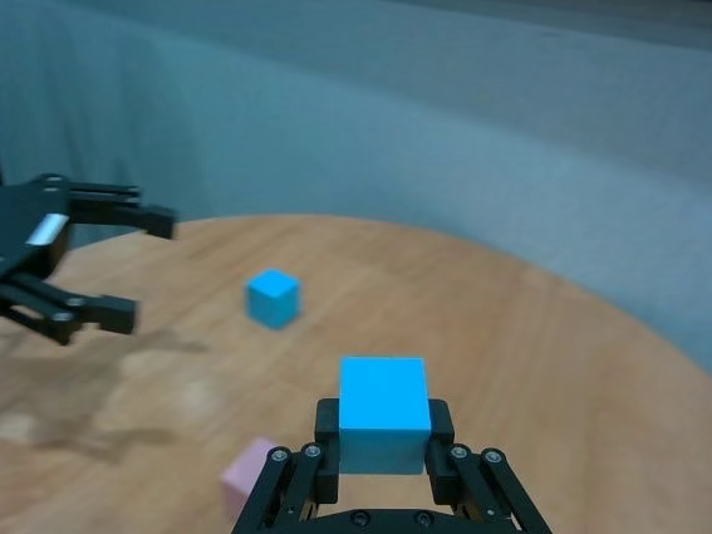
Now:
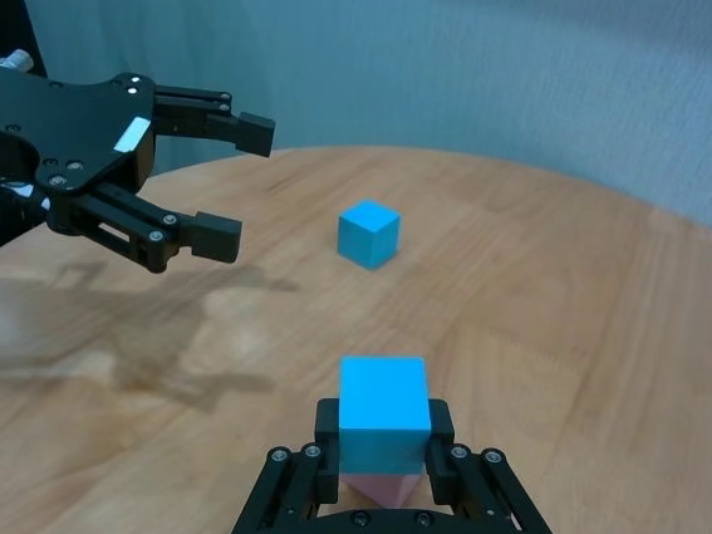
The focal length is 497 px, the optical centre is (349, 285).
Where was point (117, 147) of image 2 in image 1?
[29, 241]
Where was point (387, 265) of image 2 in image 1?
[290, 326]
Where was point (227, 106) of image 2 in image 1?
[136, 198]
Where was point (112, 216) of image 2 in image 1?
[23, 300]
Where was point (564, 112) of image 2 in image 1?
[454, 184]
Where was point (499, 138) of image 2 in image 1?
[404, 205]
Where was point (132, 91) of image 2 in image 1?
[49, 189]
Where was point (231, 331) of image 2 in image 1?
[143, 390]
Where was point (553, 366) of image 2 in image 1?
hidden
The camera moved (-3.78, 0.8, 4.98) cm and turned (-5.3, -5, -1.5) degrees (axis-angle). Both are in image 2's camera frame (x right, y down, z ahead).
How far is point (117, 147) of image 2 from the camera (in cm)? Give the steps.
Match in image 1: (29, 241)
Lens distortion: small
Corrected for the turn = (29, 241) rotated by (5.3, 5, 1.5) degrees = (85, 190)
Disparity in y = 190 - 147 = 43 px
Pixels from centre = 190 - 285 = -95 px
Depth = (focal length * move down - pixels from centre * move ahead) / disparity = (497 * 0.8 - (-95) * 4.98) / 43 = (397.6 - (-473.1)) / 43 = 870.7 / 43 = 20.2 cm
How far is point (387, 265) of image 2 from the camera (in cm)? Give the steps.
Match in image 1: (290, 326)
Lens distortion: small
Corrected for the turn = (290, 326) rotated by (5.3, 5, 1.5) degrees = (333, 279)
Disparity in x = 333 - 387 = -54 px
Pixels from centre = 333 - 349 = -16 px
Depth = (focal length * move right - pixels from centre * move ahead) / disparity = (497 * (-3.78) - (-16) * 4.98) / (-54) = (-1878.66 - (-79.68)) / (-54) = -1798.98 / (-54) = 33.3 cm
